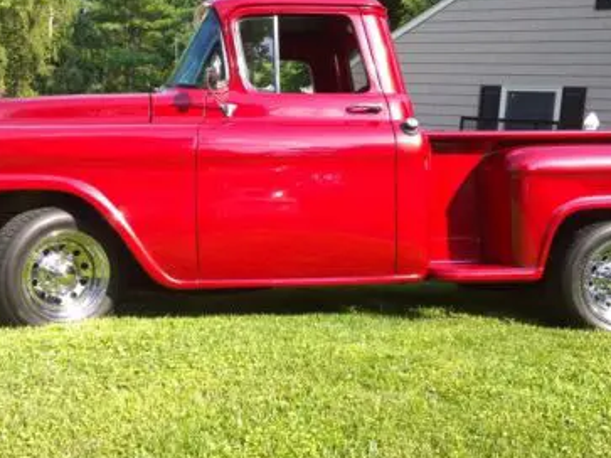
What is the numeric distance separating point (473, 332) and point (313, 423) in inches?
66.9

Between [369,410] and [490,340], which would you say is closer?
[369,410]

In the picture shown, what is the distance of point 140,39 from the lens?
41.9m

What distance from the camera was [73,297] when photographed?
428cm

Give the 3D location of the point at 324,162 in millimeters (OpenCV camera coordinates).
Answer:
(108, -390, 4241)

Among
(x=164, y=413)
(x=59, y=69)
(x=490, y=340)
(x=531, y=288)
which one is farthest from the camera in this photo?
(x=59, y=69)

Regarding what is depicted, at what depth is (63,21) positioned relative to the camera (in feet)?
129

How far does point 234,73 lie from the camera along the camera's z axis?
14.4 ft

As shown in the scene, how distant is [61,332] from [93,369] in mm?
598

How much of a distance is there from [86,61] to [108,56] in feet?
6.20

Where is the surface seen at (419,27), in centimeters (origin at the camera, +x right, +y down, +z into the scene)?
(215, -378, 1358)

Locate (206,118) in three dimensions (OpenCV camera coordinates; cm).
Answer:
(-60, -66, 431)

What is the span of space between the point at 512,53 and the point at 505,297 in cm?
837

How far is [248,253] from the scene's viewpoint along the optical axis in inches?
167

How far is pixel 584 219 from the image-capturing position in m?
4.65

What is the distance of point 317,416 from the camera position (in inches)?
115

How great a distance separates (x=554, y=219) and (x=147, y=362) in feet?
8.36

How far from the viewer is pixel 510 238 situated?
177 inches

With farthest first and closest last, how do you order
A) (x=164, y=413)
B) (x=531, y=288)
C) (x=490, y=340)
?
(x=531, y=288)
(x=490, y=340)
(x=164, y=413)

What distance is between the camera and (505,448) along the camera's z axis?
9.06 feet

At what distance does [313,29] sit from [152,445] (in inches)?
122

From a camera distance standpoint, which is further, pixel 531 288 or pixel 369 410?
pixel 531 288

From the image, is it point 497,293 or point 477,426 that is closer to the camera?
point 477,426
